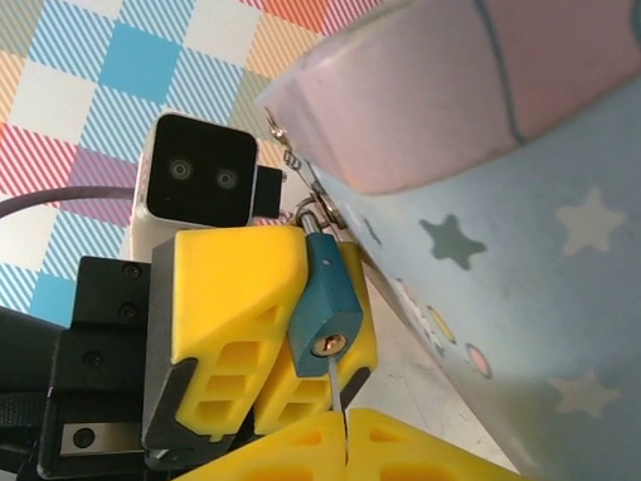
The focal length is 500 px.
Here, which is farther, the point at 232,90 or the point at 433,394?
the point at 232,90

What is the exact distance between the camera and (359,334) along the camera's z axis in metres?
0.124

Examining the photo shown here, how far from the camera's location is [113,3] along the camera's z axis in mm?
666

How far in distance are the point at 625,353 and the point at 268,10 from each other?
0.744 m

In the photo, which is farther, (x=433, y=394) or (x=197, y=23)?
(x=197, y=23)

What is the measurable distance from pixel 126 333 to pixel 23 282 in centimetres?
58.7

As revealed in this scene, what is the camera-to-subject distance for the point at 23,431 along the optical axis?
20.5 centimetres

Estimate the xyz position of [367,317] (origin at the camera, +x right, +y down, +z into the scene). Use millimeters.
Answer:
(12, 20, 126)

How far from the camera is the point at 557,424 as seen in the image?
6.7 centimetres

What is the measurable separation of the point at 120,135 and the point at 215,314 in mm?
632

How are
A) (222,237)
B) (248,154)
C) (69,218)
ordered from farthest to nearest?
(69,218) > (248,154) > (222,237)

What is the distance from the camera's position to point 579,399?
0.064 metres

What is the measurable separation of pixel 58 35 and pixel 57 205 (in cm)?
22.0

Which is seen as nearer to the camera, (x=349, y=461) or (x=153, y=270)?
(x=349, y=461)

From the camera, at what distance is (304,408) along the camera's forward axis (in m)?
0.141

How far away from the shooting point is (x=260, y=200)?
0.212 m

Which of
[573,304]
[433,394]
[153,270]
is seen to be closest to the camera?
[573,304]

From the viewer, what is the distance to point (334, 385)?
0.118 m

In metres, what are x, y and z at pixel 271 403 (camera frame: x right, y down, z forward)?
(-0.013, 0.045, 0.135)

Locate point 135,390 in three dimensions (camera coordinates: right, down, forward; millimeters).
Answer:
(-59, 48, 158)

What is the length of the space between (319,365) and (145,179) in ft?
0.360

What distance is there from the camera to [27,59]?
2.117ft

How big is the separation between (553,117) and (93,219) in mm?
701
